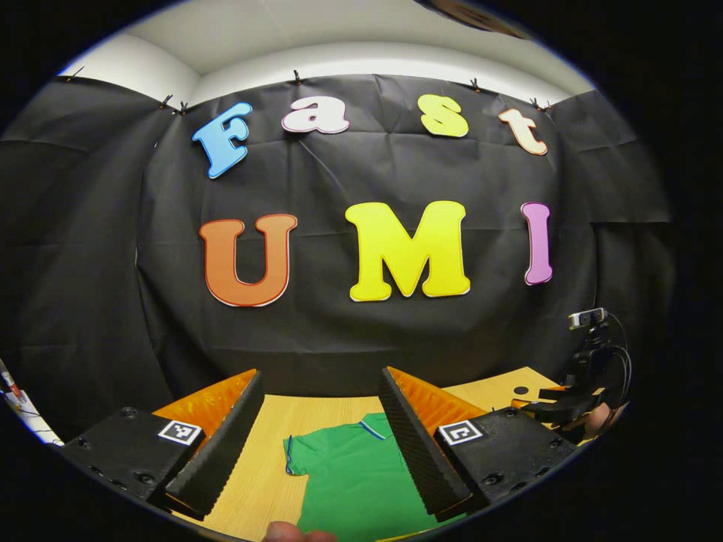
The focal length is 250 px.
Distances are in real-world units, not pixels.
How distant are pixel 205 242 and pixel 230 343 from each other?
37.4 centimetres

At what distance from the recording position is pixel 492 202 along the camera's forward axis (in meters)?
0.655

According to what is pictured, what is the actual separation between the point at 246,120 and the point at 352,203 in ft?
1.925

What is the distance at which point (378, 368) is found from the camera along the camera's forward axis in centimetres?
65.2

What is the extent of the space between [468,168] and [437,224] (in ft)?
0.876

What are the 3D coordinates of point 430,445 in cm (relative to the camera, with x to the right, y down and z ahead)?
(2.9, 7.2, 6.4)

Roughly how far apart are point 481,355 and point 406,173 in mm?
689

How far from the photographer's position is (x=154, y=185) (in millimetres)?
576

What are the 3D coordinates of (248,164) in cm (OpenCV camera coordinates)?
(-36.4, -41.3, 67.1)

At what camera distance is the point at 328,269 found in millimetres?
660

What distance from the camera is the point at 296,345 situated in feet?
2.093

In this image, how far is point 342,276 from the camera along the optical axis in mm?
660

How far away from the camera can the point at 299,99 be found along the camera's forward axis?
2.278 ft

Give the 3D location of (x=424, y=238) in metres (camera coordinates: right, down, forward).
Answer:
(0.182, -0.106, 0.668)

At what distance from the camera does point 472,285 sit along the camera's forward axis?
2.159 feet

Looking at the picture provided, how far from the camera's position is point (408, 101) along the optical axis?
0.703 m

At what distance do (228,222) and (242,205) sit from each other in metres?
0.075

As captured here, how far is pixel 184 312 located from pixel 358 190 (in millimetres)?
684
